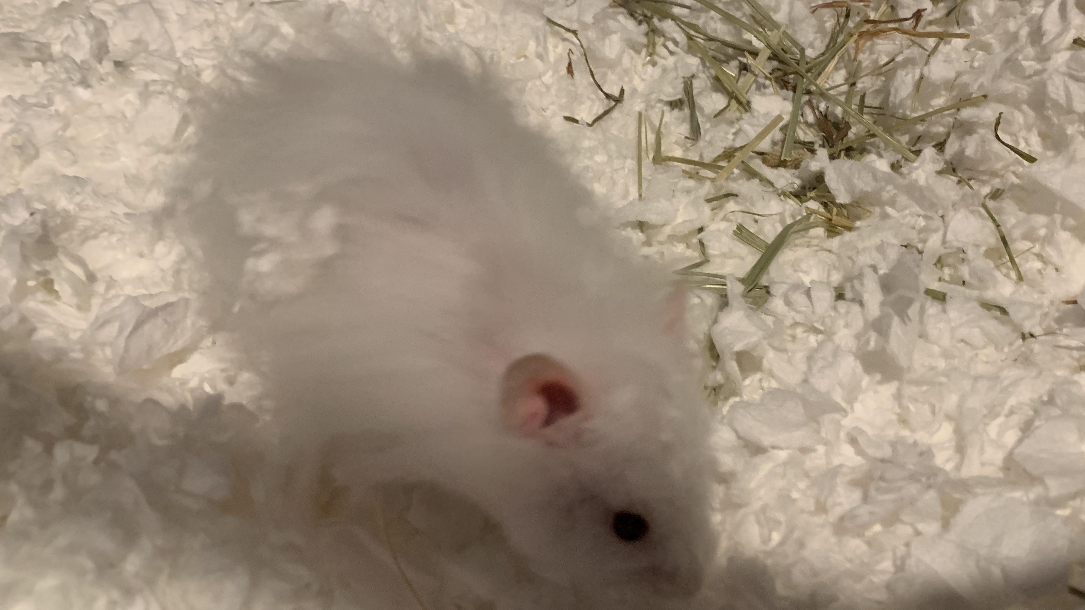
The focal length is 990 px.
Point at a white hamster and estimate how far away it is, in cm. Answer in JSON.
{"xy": [462, 317], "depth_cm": 18.2}
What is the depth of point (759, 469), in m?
0.184
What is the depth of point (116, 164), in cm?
22.1
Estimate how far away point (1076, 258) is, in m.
0.210
